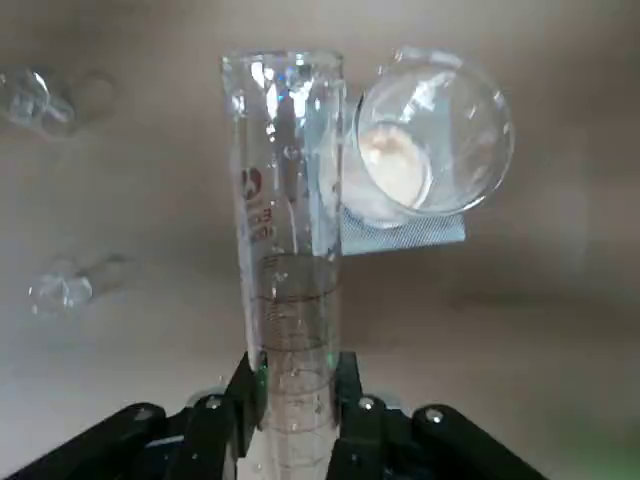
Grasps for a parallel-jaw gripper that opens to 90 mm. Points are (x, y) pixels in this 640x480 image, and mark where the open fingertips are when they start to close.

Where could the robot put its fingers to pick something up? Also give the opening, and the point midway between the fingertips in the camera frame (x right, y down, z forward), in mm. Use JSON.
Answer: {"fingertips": [[445, 72], [446, 45]], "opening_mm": 34, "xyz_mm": [152, -229, 472]}

